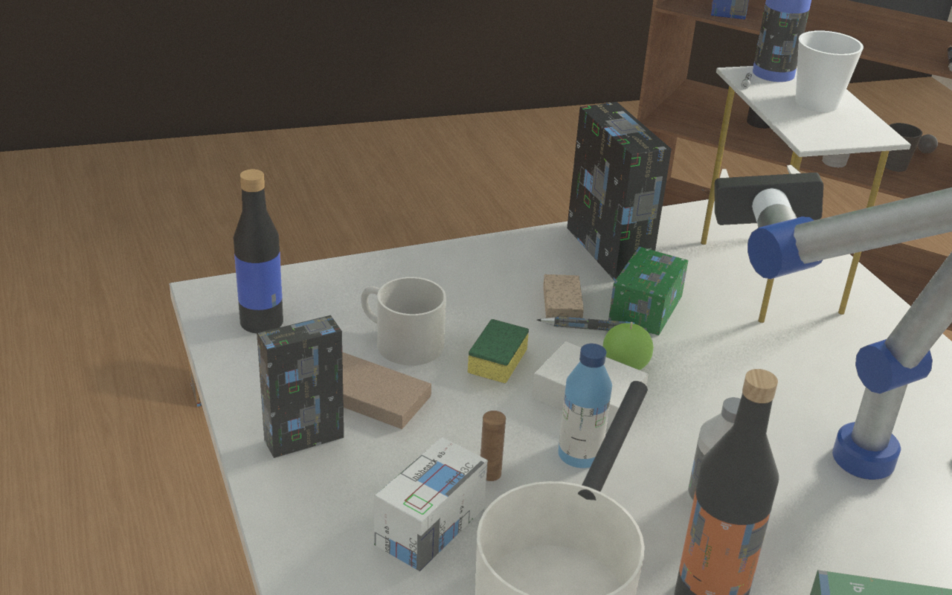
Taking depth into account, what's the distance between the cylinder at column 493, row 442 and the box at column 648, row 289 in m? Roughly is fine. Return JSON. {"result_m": 0.4}
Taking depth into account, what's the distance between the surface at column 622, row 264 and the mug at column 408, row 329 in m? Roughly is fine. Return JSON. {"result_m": 0.4}
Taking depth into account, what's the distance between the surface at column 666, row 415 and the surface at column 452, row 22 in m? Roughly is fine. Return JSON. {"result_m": 2.8}
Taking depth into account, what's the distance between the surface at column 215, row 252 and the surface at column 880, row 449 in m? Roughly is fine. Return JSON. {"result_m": 2.4}
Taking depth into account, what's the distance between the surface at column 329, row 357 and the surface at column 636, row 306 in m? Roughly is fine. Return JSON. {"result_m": 0.5}
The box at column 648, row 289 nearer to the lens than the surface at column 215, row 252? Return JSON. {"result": true}
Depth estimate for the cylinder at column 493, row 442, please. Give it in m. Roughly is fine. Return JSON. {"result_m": 1.4}
